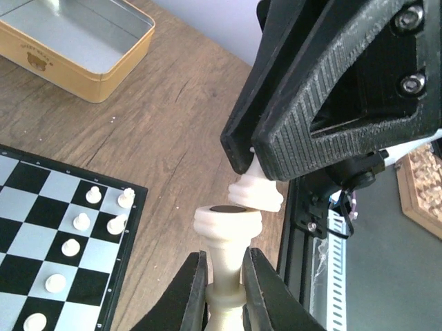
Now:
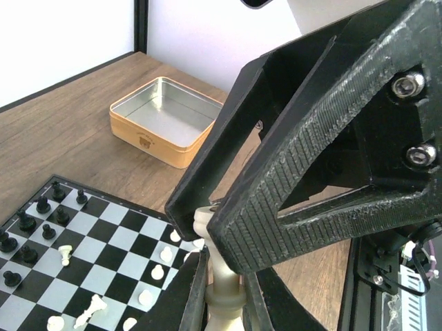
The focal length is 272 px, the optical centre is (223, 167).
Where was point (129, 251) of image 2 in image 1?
[24, 222]
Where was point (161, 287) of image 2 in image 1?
[77, 266]
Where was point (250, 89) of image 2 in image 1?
moved
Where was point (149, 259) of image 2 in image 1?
[57, 230]
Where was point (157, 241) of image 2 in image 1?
[68, 204]
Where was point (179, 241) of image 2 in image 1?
[98, 202]
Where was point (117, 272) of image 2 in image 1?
[7, 254]
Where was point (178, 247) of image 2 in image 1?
[98, 211]
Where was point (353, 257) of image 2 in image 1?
[290, 206]
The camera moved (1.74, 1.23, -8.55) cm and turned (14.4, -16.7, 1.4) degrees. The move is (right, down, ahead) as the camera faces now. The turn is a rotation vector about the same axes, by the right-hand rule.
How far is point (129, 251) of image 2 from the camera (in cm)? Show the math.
Match in image 1: (24, 222)
Lens distortion: small
Corrected for the turn = (24, 222) rotated by (-14.4, 16.7, -1.4) degrees = (118, 288)
Parallax in y = 288 - 251 = 37 px
Pixels from centre = 288 - 167 = 121 px
Depth = (focal length · move down - pixels from centre · move ahead) / parallax = (272 · 1.23 - 121 · (-8.55)) / 37 = (334.56 - (-1034.55)) / 37 = 1369.11 / 37 = 37.0 cm
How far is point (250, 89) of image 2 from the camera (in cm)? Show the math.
Match in image 1: it moved, so can't triangulate
Depth by eye ≈ 10.1 cm
